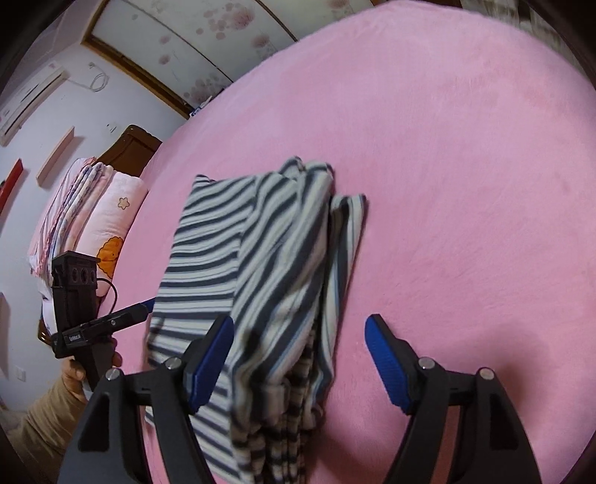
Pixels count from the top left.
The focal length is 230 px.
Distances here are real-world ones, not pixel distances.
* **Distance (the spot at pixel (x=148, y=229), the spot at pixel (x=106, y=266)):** 42.3 centimetres
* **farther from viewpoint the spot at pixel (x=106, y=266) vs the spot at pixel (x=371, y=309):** The spot at pixel (x=106, y=266)
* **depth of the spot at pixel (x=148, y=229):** 59.2 centimetres
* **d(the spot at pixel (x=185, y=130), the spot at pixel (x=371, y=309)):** 151.4 centimetres
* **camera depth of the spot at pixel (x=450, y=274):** 11.0 centimetres
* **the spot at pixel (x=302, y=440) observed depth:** 11.1 centimetres
